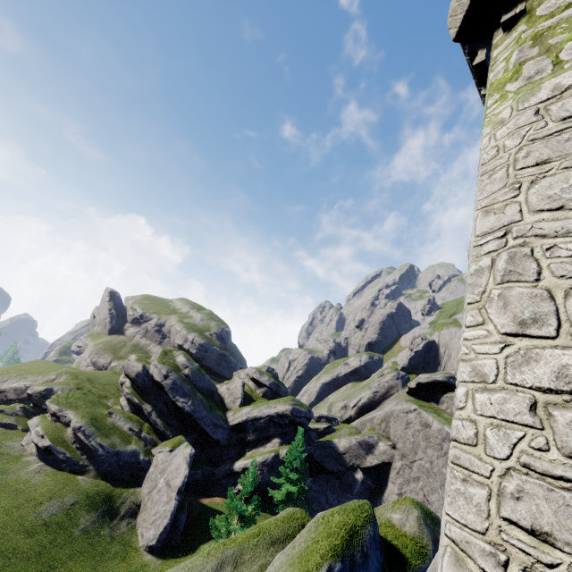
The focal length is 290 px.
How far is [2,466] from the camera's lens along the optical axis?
28.3 meters

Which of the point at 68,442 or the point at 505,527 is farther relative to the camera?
the point at 68,442

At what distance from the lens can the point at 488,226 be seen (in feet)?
11.5

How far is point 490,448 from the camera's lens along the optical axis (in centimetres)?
251

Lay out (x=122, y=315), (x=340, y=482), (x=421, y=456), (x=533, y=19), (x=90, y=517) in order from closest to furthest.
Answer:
1. (x=533, y=19)
2. (x=90, y=517)
3. (x=421, y=456)
4. (x=340, y=482)
5. (x=122, y=315)

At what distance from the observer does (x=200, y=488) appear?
37.1 metres

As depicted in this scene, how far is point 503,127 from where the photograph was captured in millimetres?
3961

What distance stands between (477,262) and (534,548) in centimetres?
263

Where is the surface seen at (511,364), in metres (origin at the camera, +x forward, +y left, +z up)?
(2.65, -2.09, -0.72)

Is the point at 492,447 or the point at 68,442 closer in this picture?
the point at 492,447

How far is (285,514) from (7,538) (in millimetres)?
30471

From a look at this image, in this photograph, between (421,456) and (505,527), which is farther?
(421,456)

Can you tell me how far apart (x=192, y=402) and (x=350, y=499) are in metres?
25.2

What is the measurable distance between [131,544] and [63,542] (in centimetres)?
589

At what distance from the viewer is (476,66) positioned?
5.38 metres

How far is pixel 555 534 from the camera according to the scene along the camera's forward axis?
6.67 feet

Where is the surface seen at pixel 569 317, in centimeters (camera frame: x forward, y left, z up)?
(251, -249, -28)

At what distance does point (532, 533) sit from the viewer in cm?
211

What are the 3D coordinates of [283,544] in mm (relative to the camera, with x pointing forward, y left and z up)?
(5840, 46, -5283)

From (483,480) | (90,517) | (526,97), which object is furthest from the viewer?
(90,517)

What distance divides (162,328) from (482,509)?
74.2 metres

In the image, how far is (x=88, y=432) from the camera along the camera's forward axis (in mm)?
33156

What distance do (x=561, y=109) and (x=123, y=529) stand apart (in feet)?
135
